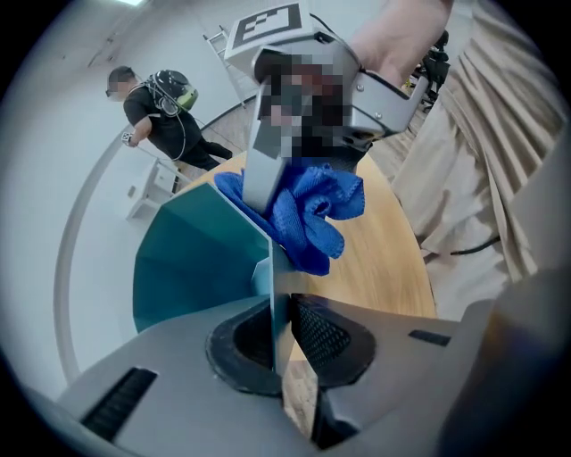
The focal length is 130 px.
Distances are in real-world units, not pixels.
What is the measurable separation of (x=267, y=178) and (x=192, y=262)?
18.6cm

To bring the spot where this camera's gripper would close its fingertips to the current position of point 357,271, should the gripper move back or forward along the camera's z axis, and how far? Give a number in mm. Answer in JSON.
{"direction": "forward", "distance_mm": 214}

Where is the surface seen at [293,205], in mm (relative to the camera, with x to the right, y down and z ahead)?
(5, -18, 107)

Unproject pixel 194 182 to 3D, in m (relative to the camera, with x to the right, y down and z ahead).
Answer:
(-0.522, -0.261, 0.652)

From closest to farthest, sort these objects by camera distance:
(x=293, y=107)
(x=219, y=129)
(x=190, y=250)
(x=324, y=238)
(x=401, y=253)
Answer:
(x=293, y=107) < (x=324, y=238) < (x=190, y=250) < (x=401, y=253) < (x=219, y=129)

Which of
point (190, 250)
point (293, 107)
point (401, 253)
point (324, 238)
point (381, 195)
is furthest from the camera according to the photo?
point (381, 195)

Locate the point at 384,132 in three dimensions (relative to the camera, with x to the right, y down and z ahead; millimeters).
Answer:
(73, -72, 76)

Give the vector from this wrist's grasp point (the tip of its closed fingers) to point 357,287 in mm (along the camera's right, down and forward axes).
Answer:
(175, 100, 202)

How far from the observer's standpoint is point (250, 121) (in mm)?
2198

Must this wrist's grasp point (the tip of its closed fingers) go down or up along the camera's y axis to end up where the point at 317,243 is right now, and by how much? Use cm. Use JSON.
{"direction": "up", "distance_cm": 4.1}

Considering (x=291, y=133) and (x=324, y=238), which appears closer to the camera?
(x=291, y=133)

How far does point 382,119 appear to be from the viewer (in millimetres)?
69

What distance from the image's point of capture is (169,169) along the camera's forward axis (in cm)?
162.7

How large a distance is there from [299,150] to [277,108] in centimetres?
3.3

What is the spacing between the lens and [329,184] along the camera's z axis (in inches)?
4.28

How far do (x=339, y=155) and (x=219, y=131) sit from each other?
351.7cm

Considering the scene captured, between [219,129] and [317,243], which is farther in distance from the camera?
[219,129]

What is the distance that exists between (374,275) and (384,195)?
240 millimetres

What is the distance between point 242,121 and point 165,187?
200.9cm

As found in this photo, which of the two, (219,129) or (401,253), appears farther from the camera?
(219,129)

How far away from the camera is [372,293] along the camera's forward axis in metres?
0.296

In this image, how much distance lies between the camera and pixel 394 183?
0.326 metres

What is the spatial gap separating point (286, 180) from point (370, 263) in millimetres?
334

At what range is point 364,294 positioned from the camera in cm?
30.1

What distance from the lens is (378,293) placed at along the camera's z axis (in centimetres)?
29.1

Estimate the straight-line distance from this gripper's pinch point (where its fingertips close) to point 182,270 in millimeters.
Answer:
181

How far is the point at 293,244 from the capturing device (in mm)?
113
